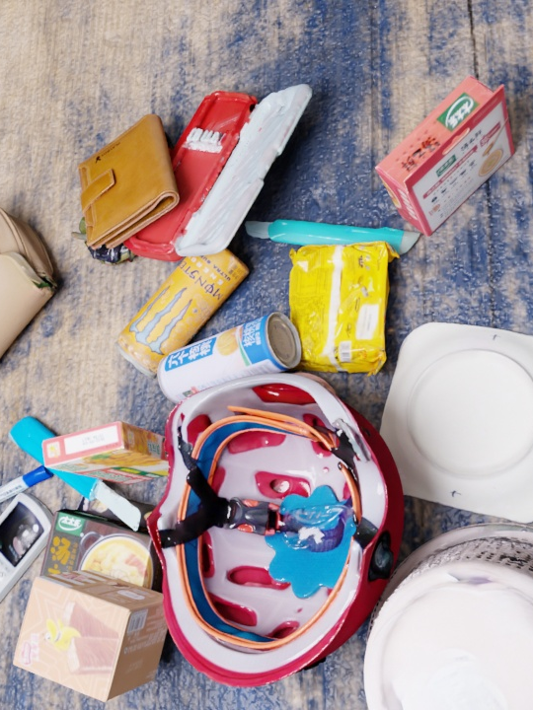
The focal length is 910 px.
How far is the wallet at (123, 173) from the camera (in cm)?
91.4
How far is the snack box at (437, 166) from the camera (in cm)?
79.9
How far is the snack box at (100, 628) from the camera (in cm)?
78.4
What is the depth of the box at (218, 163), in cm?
89.2
